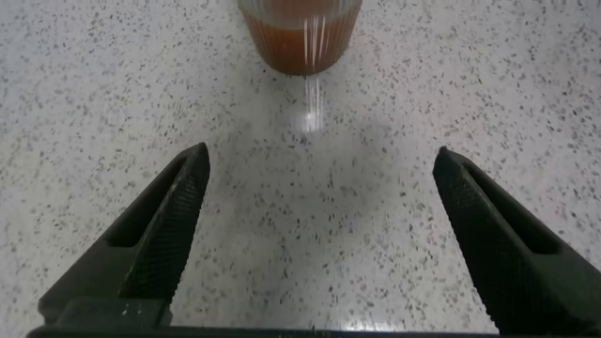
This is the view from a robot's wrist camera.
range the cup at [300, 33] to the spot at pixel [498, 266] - 14 centimeters
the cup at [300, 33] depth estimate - 16 centimeters
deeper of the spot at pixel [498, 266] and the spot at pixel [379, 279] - The spot at pixel [379, 279]
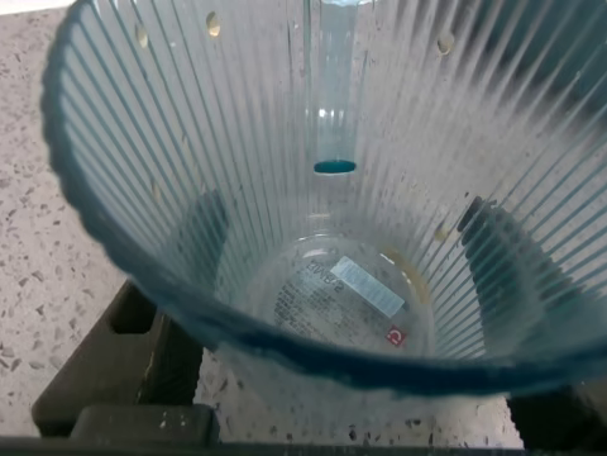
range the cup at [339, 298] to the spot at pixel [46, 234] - 12 centimeters
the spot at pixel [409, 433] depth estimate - 13 centimeters
